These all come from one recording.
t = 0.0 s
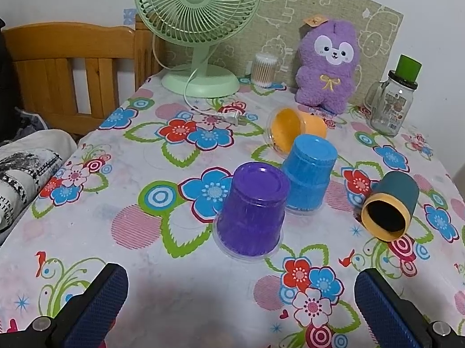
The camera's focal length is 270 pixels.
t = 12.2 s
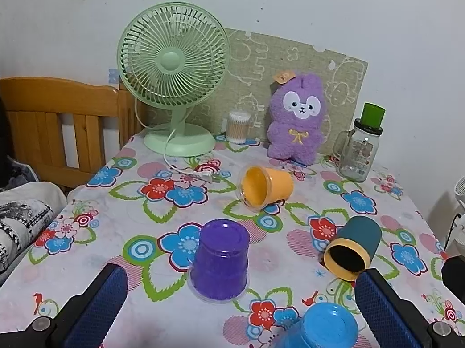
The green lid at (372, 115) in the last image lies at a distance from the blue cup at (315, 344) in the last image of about 0.53m.
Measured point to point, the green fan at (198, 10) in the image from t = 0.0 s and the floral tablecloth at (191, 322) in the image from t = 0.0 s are 0.45m apart.
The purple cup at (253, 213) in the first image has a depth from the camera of 0.24m.
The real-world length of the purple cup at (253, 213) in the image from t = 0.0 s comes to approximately 0.10m.
